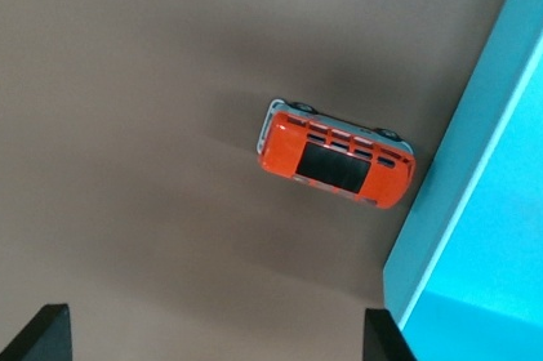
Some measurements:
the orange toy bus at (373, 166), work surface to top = 59 millimetres.
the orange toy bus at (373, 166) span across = 54 millimetres.
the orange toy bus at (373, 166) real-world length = 114 millimetres.
